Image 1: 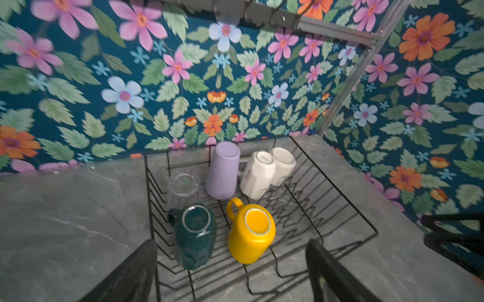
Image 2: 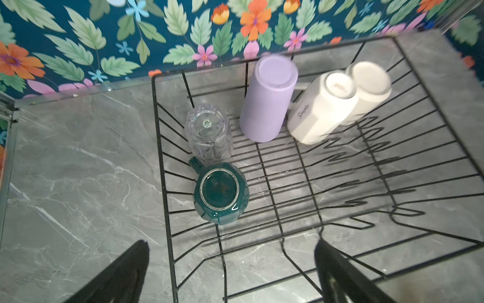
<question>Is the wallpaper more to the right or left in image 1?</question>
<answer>right</answer>
